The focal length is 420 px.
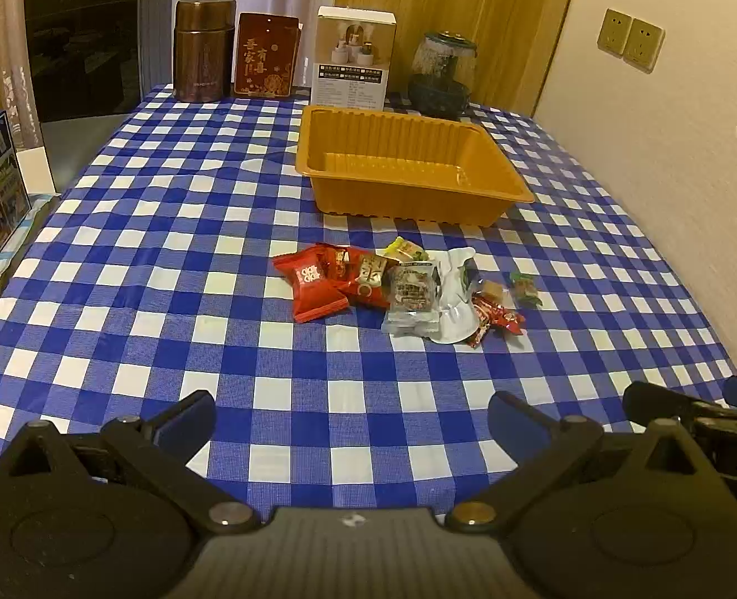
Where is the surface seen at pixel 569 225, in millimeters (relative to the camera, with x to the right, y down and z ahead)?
(298, -108, 559)

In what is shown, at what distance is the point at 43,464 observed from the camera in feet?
0.220

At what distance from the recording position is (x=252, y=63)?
645 mm

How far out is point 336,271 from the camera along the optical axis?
1.267ft

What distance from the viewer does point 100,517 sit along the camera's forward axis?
50 millimetres

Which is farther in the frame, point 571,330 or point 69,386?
point 571,330

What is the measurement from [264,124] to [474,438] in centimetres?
56.9

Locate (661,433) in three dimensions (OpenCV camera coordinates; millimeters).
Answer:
(70, 32, 77)

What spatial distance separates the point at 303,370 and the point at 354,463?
8.6cm

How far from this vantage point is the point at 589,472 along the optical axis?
78mm

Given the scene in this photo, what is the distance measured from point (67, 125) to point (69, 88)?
0.103 meters

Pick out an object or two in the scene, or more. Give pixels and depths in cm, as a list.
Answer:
- white carton [353, 58]: 63.4 cm
- empty orange plastic tray [509, 175]: 49.2 cm
- brown canister [203, 52]: 59.5 cm
- black appliance [86, 41]: 64.8 cm
- red box [267, 55]: 63.9 cm
- green candy [526, 289]: 41.5 cm

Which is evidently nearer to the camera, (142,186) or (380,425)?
(380,425)

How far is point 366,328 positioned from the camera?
0.363 meters

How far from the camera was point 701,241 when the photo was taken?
47.6cm

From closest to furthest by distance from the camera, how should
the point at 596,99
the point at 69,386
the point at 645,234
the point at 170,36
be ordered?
1. the point at 69,386
2. the point at 645,234
3. the point at 596,99
4. the point at 170,36

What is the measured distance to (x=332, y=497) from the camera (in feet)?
0.820

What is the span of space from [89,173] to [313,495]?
49.6 centimetres
